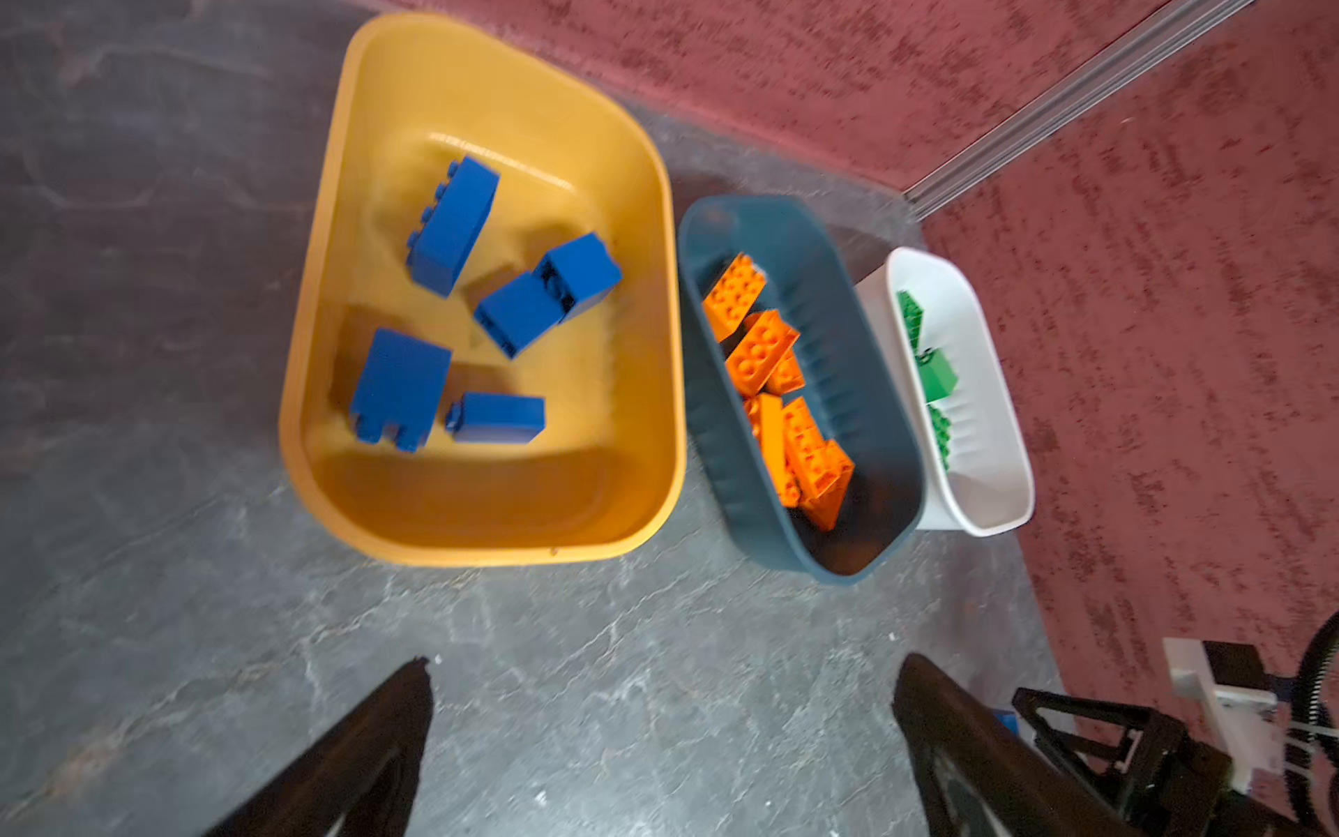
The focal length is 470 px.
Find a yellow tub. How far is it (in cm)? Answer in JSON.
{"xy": [443, 94], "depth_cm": 25.6}
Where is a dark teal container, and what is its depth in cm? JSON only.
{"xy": [769, 228], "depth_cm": 36.6}
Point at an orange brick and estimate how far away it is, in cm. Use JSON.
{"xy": [732, 298], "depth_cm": 35.5}
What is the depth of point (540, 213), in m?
0.306
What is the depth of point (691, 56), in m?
0.394
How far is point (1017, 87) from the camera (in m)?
0.517
